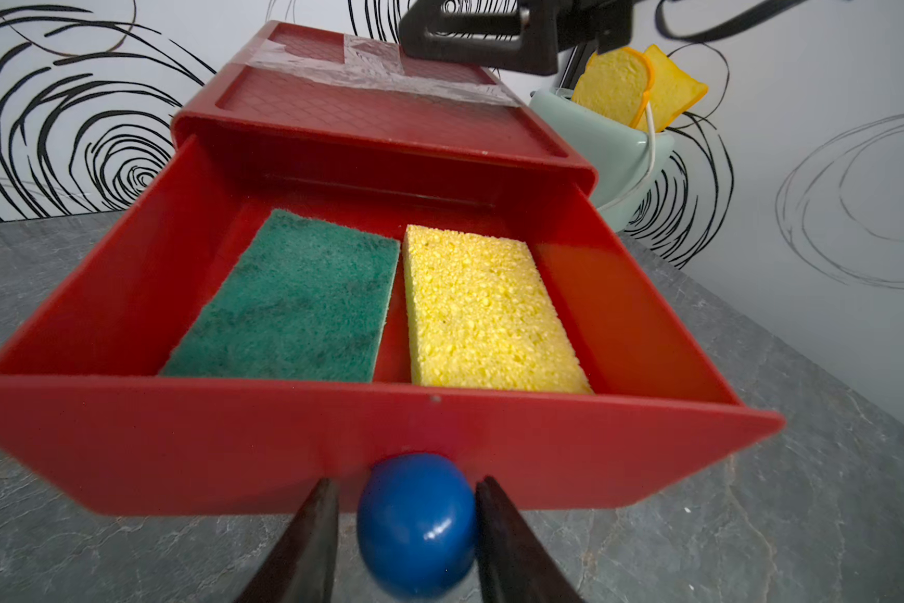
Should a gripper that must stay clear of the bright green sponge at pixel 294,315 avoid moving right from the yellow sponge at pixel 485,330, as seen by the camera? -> No
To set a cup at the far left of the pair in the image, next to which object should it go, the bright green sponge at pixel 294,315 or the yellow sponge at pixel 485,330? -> The bright green sponge
